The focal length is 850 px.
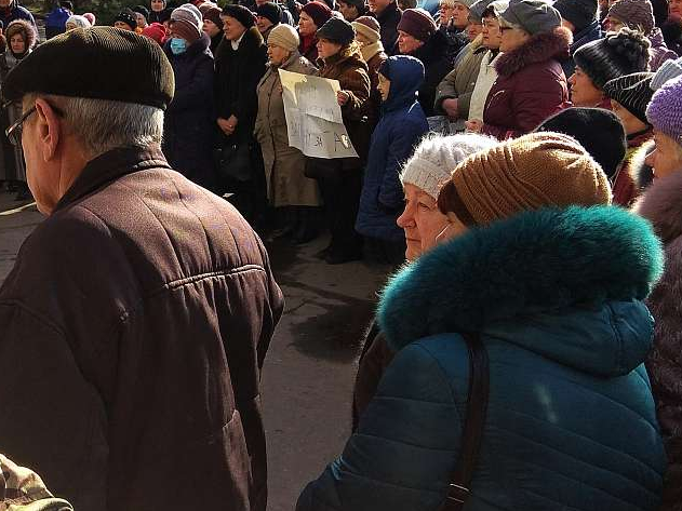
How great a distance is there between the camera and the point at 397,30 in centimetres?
784

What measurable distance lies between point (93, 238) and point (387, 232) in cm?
405

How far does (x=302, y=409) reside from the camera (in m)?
4.71

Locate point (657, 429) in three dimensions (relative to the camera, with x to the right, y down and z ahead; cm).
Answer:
(67, 37, 195)

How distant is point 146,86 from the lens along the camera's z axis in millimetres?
2064

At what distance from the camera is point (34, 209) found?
8773mm

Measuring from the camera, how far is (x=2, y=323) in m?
1.70

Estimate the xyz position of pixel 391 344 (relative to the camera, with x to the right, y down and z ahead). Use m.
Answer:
(0.11, 0.19, 1.88)

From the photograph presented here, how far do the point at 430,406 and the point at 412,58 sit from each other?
464 centimetres

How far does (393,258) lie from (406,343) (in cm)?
525

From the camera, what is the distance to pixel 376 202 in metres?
5.89

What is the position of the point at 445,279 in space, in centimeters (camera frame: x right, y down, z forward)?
(21, 5, 181)

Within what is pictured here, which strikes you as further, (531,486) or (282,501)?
(282,501)

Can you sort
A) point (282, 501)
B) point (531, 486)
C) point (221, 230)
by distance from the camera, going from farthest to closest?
point (282, 501) → point (221, 230) → point (531, 486)

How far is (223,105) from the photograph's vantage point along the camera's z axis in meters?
7.71

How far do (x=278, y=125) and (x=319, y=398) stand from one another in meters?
2.94

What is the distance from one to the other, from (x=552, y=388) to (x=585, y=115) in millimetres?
2158

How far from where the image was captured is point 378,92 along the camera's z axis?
692 centimetres

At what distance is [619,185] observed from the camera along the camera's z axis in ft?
12.1

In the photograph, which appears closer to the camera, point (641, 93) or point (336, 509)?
point (336, 509)

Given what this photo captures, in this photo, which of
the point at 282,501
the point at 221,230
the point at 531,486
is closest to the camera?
the point at 531,486

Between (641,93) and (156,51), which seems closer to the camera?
(156,51)

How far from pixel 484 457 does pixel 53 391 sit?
0.87 metres
